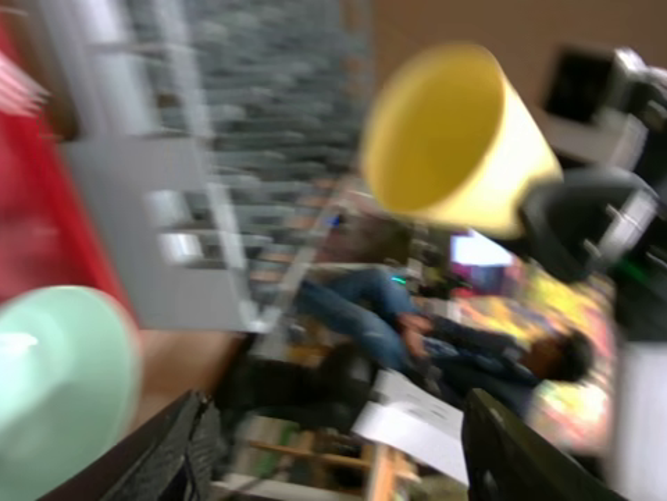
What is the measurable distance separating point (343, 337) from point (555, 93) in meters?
1.419

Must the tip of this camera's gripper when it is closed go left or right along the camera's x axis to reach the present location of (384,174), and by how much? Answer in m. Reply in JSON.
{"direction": "right", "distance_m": 0.025}

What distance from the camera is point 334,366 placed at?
17.91 inches

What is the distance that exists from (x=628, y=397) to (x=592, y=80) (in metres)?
0.257

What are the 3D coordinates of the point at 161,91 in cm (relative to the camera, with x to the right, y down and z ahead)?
(-9.7, -9.0, 25.5)

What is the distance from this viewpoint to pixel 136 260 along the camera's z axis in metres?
0.327

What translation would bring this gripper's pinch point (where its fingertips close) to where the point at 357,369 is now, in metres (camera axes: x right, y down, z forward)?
(0.024, 0.085, 0.357)

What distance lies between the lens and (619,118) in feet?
0.835

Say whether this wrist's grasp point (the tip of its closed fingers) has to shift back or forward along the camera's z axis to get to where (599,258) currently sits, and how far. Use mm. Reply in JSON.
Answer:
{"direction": "forward", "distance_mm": 142}

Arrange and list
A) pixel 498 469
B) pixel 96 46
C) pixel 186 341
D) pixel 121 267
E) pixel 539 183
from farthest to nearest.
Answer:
1. pixel 186 341
2. pixel 121 267
3. pixel 96 46
4. pixel 539 183
5. pixel 498 469

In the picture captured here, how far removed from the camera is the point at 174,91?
25.3 centimetres

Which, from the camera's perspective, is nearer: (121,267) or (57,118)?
(57,118)

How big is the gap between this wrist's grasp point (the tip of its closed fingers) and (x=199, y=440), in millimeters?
28

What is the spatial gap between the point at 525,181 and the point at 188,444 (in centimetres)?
18.0

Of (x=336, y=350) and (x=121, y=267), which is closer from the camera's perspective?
(x=121, y=267)

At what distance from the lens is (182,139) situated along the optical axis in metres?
0.264

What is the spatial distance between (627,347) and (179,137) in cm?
35.8

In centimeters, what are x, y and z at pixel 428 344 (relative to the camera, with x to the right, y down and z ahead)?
(37.4, 36.8, 176.4)

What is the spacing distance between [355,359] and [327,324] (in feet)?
4.045

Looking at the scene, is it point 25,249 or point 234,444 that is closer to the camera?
point 25,249

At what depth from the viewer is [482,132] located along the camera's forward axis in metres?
0.208

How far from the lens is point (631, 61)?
0.249m

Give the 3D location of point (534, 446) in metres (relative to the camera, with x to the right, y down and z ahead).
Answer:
(0.030, 0.029, 0.066)

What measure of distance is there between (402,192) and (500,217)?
1.92 inches

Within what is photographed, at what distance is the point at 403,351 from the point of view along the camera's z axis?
1725mm

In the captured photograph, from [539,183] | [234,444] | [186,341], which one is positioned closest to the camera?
[539,183]

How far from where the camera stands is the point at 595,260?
9.27 inches
